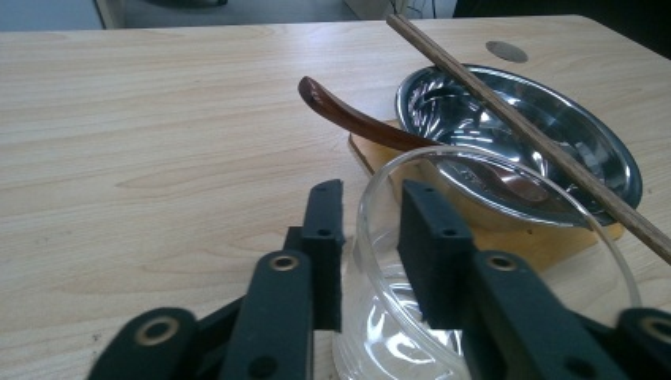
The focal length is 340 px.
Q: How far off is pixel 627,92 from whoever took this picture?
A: 36.2 centimeters
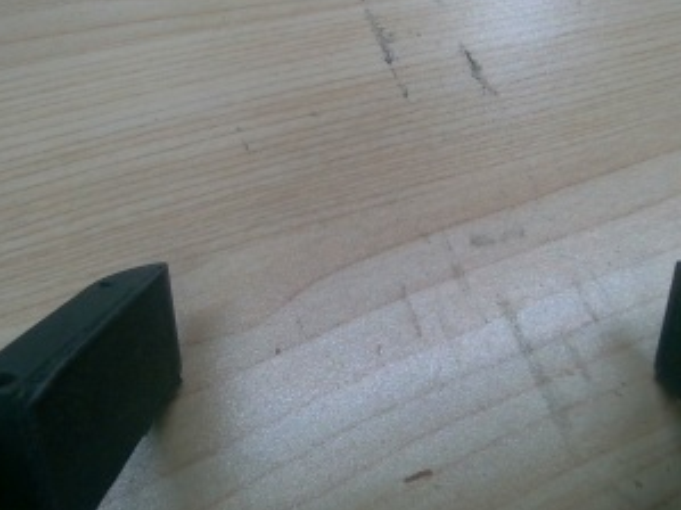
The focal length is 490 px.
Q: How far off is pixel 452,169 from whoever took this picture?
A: 11.6 centimeters
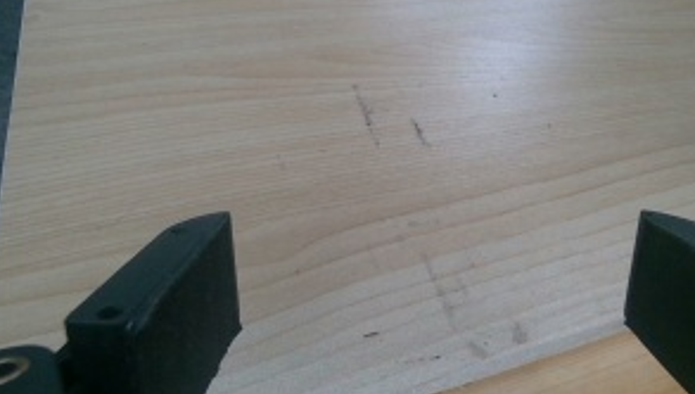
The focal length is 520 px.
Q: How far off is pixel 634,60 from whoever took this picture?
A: 27.5 centimeters
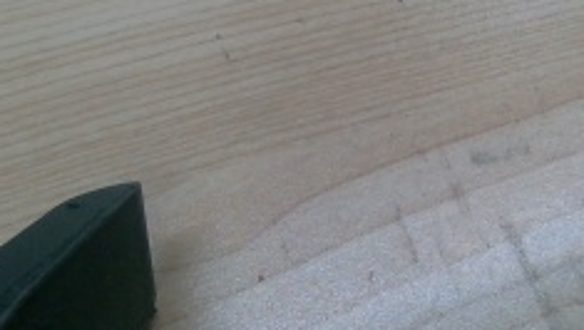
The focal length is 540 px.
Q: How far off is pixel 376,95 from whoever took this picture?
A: 11.5 centimeters
